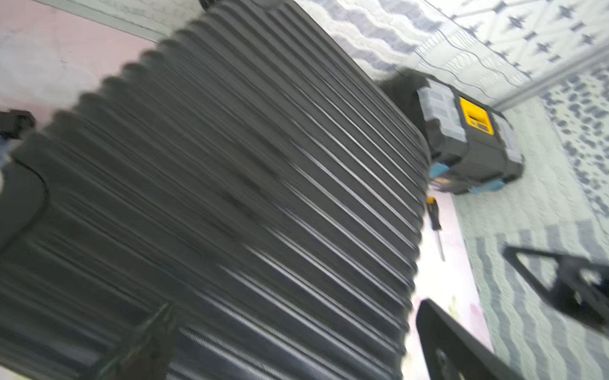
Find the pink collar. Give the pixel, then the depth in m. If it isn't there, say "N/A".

N/A

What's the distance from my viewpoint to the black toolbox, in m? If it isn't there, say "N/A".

Its depth is about 0.513 metres.

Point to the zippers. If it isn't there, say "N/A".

N/A

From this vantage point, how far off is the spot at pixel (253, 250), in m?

Approximately 0.187 metres.

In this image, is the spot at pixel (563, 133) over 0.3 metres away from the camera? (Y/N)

Y

